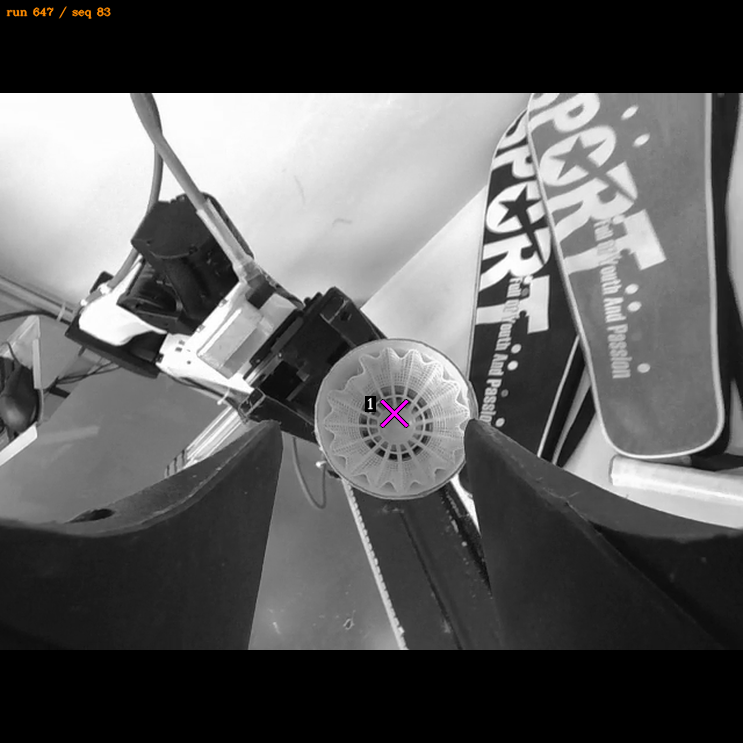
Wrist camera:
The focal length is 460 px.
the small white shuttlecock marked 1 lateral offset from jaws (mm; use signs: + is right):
9
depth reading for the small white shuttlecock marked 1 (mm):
189
